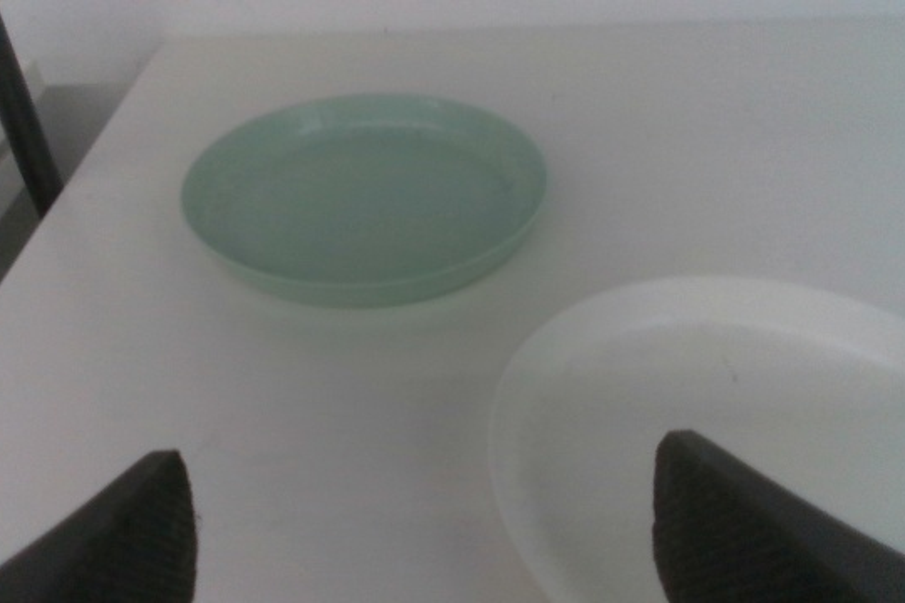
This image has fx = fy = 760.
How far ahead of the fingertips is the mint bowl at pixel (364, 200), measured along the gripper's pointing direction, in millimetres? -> 304 mm
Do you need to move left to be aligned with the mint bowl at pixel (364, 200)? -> yes
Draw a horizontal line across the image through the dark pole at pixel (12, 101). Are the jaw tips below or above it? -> below
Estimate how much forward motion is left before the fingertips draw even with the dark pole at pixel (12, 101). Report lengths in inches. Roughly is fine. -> 12 in
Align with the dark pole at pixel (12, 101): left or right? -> left
